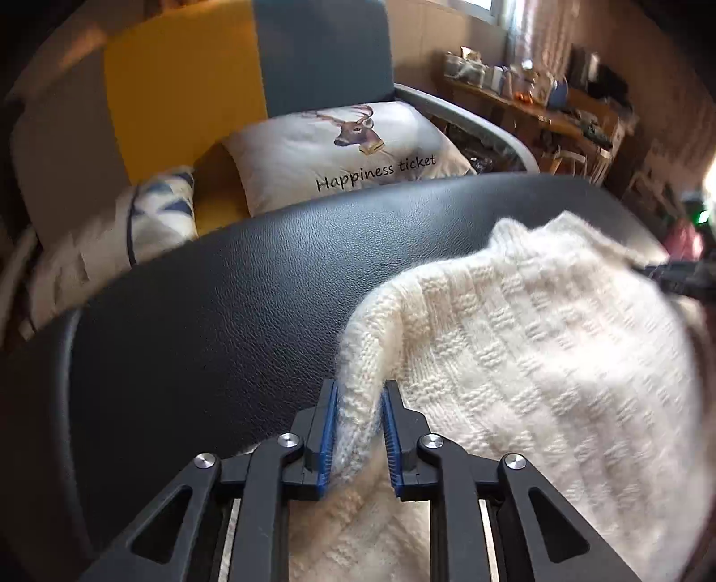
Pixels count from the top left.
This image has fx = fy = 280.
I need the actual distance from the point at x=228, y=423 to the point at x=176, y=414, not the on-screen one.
0.033 metres.
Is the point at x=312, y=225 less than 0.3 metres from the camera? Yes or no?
Yes.
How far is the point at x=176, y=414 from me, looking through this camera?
0.118 metres.
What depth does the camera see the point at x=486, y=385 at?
0.130 metres.
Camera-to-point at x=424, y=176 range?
0.523 metres.
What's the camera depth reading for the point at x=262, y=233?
0.197 metres.
